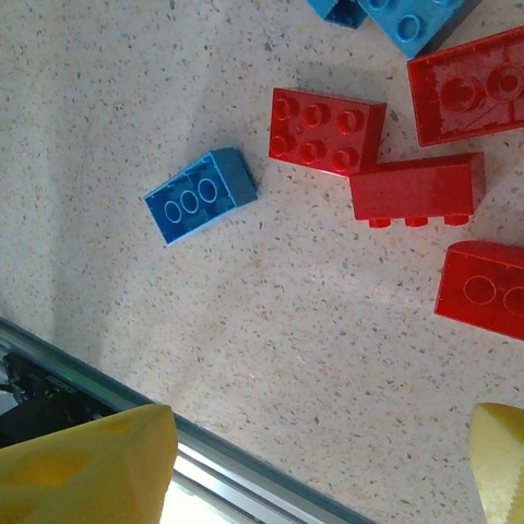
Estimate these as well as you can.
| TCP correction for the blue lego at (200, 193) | 6 cm to the left / 1 cm up |
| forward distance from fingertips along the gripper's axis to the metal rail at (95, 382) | 25 cm |
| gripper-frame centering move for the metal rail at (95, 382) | 22 cm to the left / 21 cm down |
